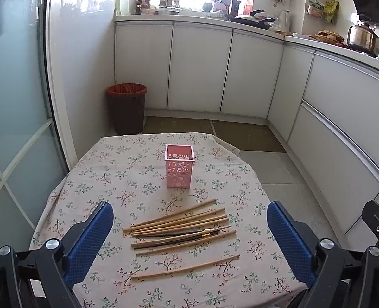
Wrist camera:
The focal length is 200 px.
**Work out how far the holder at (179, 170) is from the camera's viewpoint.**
520 mm.

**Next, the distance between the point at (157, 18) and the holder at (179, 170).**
1067 mm.

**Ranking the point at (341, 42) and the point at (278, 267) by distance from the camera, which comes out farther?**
The point at (341, 42).

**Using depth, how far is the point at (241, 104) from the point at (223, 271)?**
1295 mm.

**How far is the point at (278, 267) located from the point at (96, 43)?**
1226 mm.

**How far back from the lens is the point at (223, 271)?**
358 mm.

